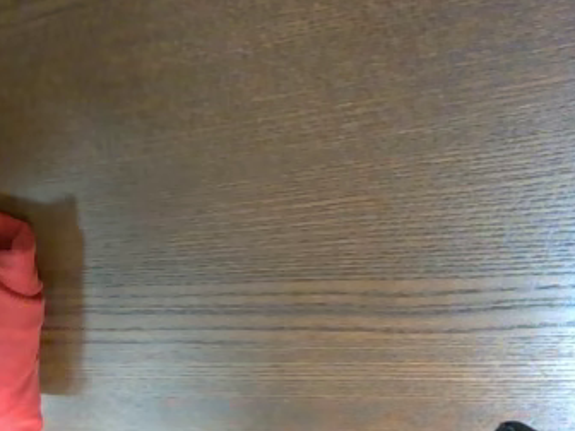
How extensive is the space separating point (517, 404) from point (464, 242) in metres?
0.09

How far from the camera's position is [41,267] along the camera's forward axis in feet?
0.94

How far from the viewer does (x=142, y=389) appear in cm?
30.9

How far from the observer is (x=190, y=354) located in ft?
0.95

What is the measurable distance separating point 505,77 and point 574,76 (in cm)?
2.1

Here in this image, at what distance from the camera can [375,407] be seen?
0.919ft

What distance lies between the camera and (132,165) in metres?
0.25

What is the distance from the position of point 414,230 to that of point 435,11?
0.08 m

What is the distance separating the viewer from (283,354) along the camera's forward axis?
0.28 metres

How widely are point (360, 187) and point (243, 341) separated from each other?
102 mm

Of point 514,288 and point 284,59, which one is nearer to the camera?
point 284,59

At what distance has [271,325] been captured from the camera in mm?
271

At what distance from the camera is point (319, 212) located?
241 mm

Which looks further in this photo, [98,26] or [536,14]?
[98,26]

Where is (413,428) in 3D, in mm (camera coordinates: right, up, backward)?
(62, -107, -281)

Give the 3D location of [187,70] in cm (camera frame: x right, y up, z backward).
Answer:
(-4.1, 5.9, -22.6)

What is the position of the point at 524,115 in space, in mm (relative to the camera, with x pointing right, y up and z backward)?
(84, 35, -210)

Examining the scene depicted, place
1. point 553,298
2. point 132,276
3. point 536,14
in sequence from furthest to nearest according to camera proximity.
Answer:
point 132,276 → point 553,298 → point 536,14

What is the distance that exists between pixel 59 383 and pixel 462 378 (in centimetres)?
23.0

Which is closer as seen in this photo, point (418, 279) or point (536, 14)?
point (536, 14)

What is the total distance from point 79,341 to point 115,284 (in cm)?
5.1

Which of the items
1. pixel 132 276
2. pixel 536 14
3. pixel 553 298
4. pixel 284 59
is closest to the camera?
pixel 536 14

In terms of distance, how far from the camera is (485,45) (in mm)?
203
